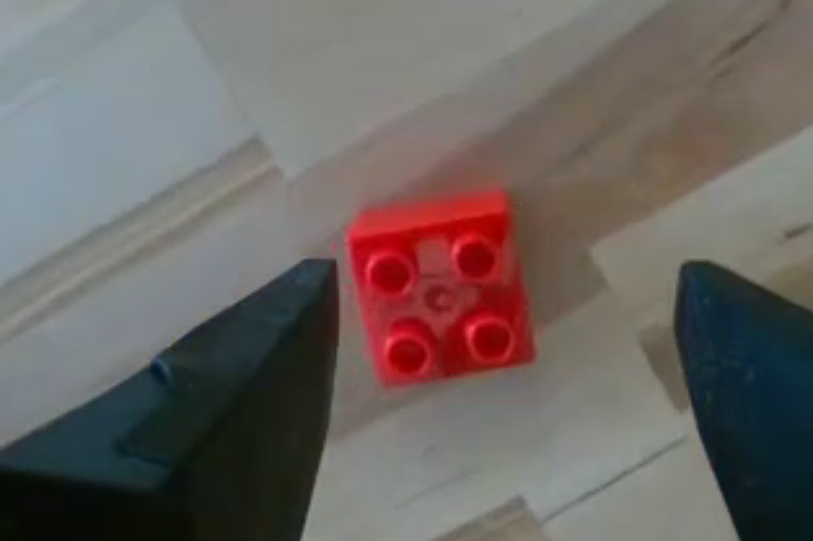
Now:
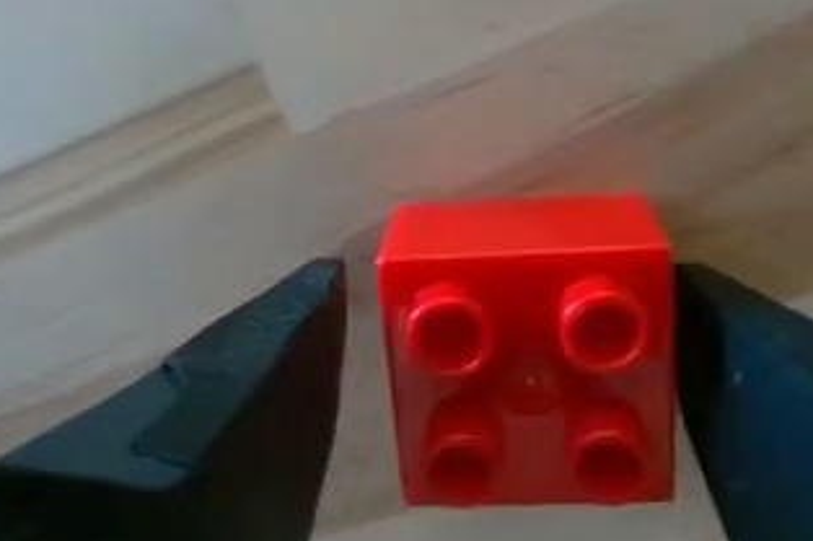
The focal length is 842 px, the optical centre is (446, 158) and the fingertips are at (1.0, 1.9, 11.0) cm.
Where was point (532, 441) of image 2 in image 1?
[445, 333]
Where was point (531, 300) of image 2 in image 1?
[435, 248]
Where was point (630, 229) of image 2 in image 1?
[489, 204]
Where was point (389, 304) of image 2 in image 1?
[356, 262]
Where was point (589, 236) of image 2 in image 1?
[465, 210]
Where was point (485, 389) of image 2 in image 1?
[418, 306]
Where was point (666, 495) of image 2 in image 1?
[532, 357]
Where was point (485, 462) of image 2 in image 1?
[420, 351]
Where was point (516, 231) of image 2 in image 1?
[425, 212]
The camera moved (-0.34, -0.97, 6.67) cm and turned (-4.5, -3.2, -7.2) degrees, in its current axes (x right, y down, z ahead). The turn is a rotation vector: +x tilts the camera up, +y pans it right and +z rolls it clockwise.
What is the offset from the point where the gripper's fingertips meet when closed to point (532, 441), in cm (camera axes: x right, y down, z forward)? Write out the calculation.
In image 1: (445, 333)
Lens distortion: small
Corrected for the turn = (445, 333) rotated by (4.5, 3.2, 7.2) degrees = (474, 267)
Parallax in y = 267 − 441 = -174 px
Pixels from centre = 267 − 158 = 109 px
Depth = (focal length × move down − pixels from centre × move ahead) ÷ parallax = (842 × (-0.97) − 109 × 6.67) ÷ (-174) = (-816.74 − 727.03) ÷ (-174) = -1543.77 ÷ (-174) = 8.9 cm
Right of the camera = (x − centre x) × depth ÷ focal length = (532 − 446) × 8.9 ÷ 842 = 0.9 cm
Down from the camera = (y − centre y) × depth ÷ focal length = (441 − 158) × 8.9 ÷ 842 = 3.0 cm
From the fingertips = (right, down, depth) − fingertips = (0.9, 3.0, 8.9) − (1.0, 1.9, 11.0) = (-0.1, 1.1, -2.1) cm
Is that point where the fingertips would close? yes
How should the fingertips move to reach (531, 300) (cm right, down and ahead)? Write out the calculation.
In image 1: (435, 248)
Lens distortion: small
Corrected for the turn = (435, 248) rotated by (4.5, 3.2, 7.2) degrees = (475, 183)
Parallax in y = 183 − 300 = -117 px
Pixels from centre = 183 − 158 = 25 px
Depth = (focal length × move down − pixels from centre × move ahead) ÷ parallax = (842 × (-0.97) − 25 × 6.67) ÷ (-117) = (-816.74 − 166.75) ÷ (-117) = -983.49 ÷ (-117) = 8.4 cm
Right of the camera = (x − centre x) × depth ÷ focal length = (531 − 446) × 8.4 ÷ 842 = 0.8 cm
Down from the camera = (y − centre y) × depth ÷ focal length = (300 − 158) × 8.4 ÷ 842 = 1.4 cm
From the fingertips = (right, down, depth) − fingertips = (0.8, 1.4, 8.4) − (1.0, 1.9, 11.0) = (-0.2, -0.5, -2.6) cm
Is that point where the fingertips would close? maybe
